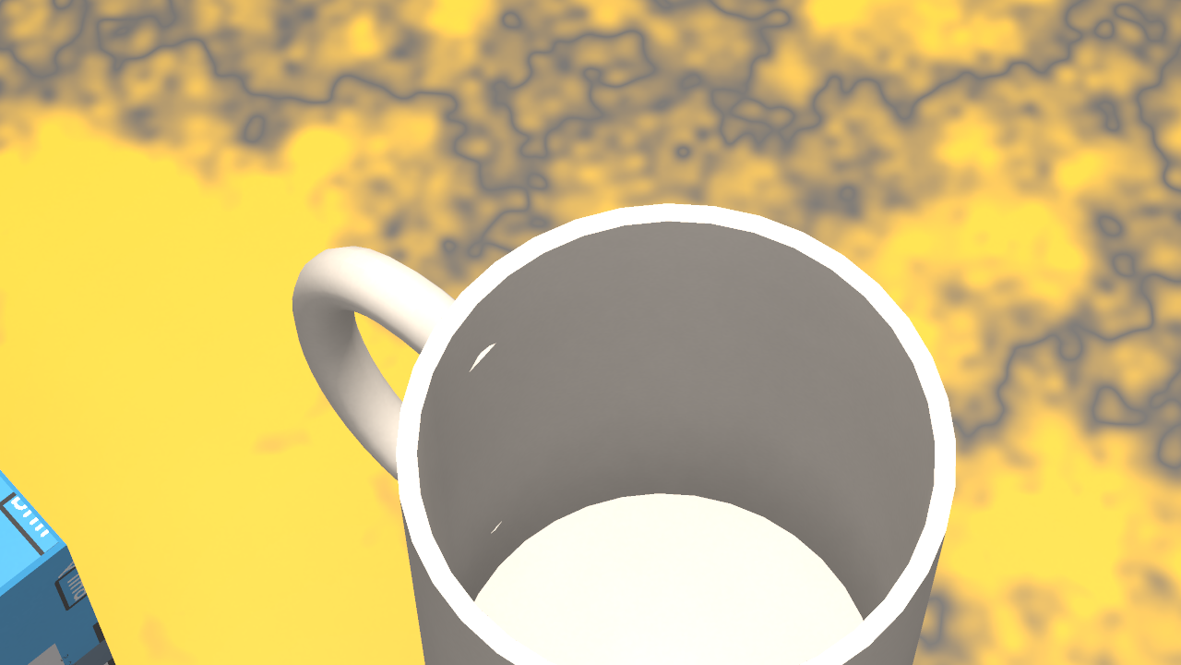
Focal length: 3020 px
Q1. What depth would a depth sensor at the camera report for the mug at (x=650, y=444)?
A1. Looking through the camera, the mug at (x=650, y=444) is about 51.4 centimetres away.

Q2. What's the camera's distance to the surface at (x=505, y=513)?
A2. The surface at (x=505, y=513) lies at roughly 51.1 centimetres from the camera.

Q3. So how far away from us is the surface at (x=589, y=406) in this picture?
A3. Along the camera's viewing axis, the surface at (x=589, y=406) is 49.6 centimetres out.

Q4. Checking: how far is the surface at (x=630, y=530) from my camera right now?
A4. In camera coordinates, the surface at (x=630, y=530) has a depth of 53.0 centimetres.

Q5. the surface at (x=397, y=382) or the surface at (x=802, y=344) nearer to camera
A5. In this photo, of the surface at (x=397, y=382) and the surface at (x=802, y=344), the one closer to the camera is the surface at (x=802, y=344).

